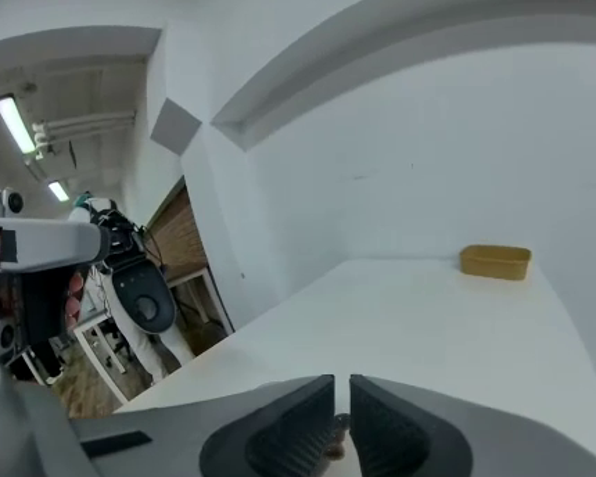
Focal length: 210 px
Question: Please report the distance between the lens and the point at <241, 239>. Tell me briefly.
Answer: Maybe 42.0 inches.

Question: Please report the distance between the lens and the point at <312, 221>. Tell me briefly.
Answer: Maybe 34.9 inches.

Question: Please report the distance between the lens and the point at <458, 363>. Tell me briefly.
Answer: Maybe 7.7 inches.

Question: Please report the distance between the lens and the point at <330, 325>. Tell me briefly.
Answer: Maybe 15.3 inches.

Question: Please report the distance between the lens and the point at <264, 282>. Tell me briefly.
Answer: Maybe 43.8 inches.

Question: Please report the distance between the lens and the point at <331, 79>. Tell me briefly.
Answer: Maybe 26.5 inches.

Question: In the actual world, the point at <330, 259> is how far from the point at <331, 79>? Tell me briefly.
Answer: Straight line: 27.3 inches.

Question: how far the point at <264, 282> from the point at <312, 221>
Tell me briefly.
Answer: About 17.8 inches.

